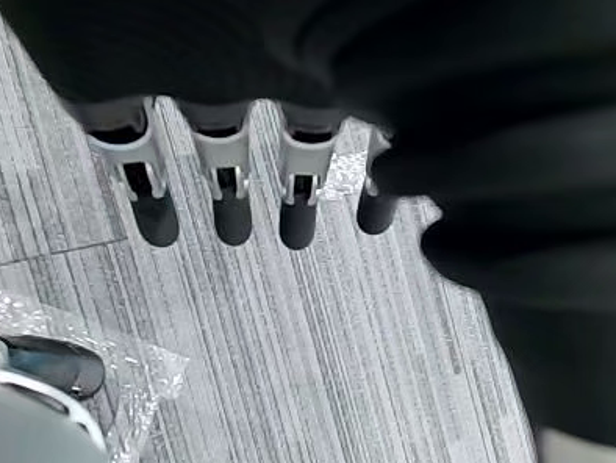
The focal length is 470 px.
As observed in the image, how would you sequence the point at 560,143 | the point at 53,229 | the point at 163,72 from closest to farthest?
the point at 560,143
the point at 163,72
the point at 53,229

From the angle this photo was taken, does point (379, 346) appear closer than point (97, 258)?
No

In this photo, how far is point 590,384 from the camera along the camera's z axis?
6.5 centimetres

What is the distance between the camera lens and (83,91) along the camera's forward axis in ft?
0.283

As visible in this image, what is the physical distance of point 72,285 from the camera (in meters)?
0.515

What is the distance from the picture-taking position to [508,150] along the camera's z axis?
0.185ft

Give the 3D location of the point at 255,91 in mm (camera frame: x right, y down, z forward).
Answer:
(-9, -24, 85)

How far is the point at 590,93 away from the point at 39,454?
6.50 inches

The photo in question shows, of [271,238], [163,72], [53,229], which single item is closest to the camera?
[163,72]

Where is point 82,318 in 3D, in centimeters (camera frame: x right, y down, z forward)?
(-25.6, 9.8, 51.3)

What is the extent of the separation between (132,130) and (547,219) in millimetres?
92

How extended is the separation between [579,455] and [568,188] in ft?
0.138

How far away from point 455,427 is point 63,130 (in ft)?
2.071

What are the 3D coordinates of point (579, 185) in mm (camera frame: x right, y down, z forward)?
(30, -5, 55)

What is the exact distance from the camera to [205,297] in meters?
0.562

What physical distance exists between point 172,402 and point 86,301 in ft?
0.506

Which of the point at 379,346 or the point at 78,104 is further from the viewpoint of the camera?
the point at 379,346

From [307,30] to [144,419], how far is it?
55.0cm

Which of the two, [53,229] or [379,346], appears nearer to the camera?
[53,229]

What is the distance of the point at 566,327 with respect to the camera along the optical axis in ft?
0.209

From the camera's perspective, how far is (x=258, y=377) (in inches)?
22.39

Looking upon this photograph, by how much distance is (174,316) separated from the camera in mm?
547

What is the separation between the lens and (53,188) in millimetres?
524
